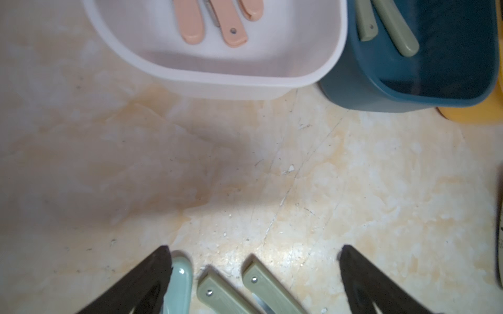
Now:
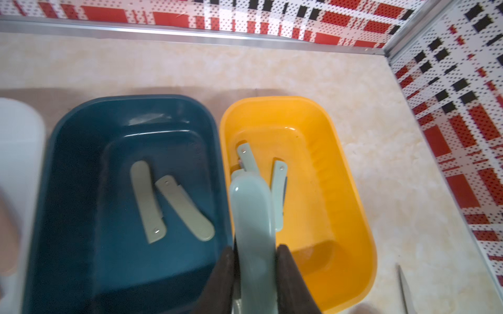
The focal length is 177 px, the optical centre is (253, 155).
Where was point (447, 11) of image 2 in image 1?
out of view
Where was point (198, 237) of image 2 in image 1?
[406, 47]
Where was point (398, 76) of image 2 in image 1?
out of view
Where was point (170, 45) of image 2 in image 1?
out of view
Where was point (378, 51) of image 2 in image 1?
out of view
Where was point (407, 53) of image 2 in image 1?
out of view
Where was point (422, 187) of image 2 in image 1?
out of view
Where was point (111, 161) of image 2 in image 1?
out of view
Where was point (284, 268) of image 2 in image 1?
on the gripper
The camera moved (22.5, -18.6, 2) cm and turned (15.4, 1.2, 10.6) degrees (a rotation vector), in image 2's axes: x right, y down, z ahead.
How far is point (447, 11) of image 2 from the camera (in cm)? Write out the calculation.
Same point in image 1: out of view, so can't triangulate
Depth ≈ 39.1 cm
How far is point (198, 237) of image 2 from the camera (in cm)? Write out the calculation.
Same point in image 1: (406, 47)
Lens distortion: small, but non-square pixels can throw off triangulation
Depth ≈ 22.2 cm
